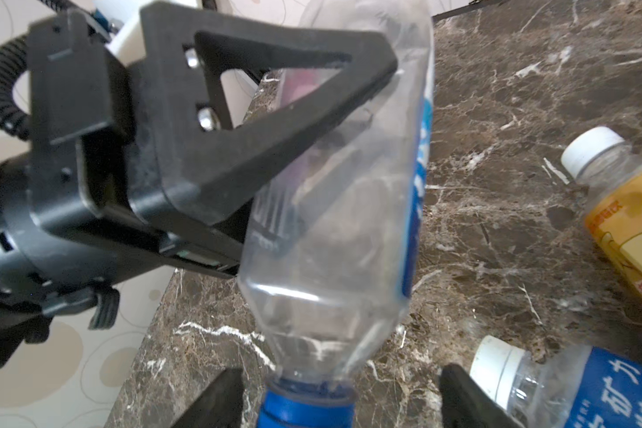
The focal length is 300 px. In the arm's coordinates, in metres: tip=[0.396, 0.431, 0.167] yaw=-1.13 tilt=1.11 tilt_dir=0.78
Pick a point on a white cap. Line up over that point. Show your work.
White cap: at (498, 357)
Going straight down, the gripper lands at: (338, 381)
Offset right in the image ≈ 0.034 m
Offset up in the image ≈ 0.014 m
Image right, in the arm's axes = (cos(yaw), sin(yaw)) = (cos(-1.13), sin(-1.13)) = (0.427, -0.904)
Image up, in the arm's axes = (-sin(yaw), cos(yaw)) = (0.904, 0.427)
Move = offset right * image right + offset up * image up = 0.034 * (0.427, -0.904) + 0.014 * (0.904, 0.427) = (0.027, -0.025) m
Target = tip + move = (0.396, 0.431) + (0.027, -0.025) = (0.423, 0.406) m
Length of the move = sqrt(0.027^2 + (-0.025)^2) = 0.037 m
Already lined up (within 0.02 m)? 0.037 >= 0.02, so no
